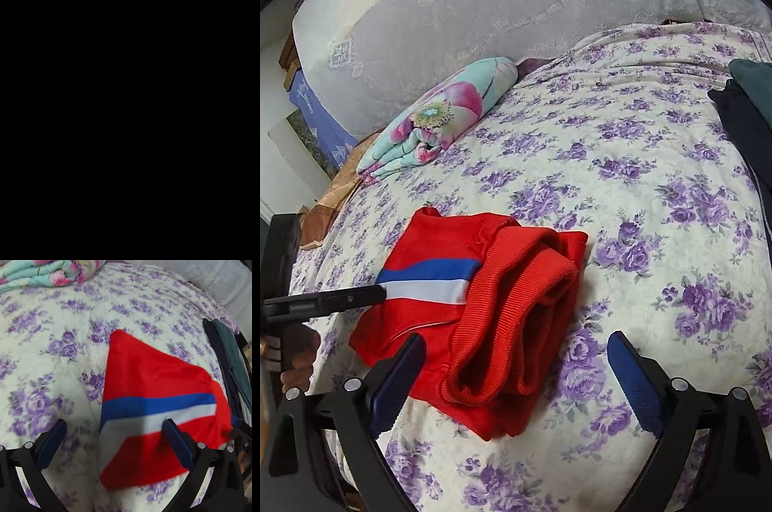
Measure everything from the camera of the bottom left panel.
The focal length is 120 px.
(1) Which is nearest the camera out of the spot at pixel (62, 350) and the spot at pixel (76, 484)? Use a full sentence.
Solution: Of the spot at pixel (62, 350) and the spot at pixel (76, 484), the one in front from the camera's view is the spot at pixel (76, 484).
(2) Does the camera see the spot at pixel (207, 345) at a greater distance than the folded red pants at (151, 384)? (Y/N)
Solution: Y
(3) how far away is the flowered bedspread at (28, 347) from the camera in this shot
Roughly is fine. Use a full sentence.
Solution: The flowered bedspread at (28, 347) lies at roughly 0.11 meters from the camera.
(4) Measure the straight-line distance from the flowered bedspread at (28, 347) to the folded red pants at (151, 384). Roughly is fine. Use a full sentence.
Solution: The vector from the flowered bedspread at (28, 347) to the folded red pants at (151, 384) has a length of 0.17 meters.
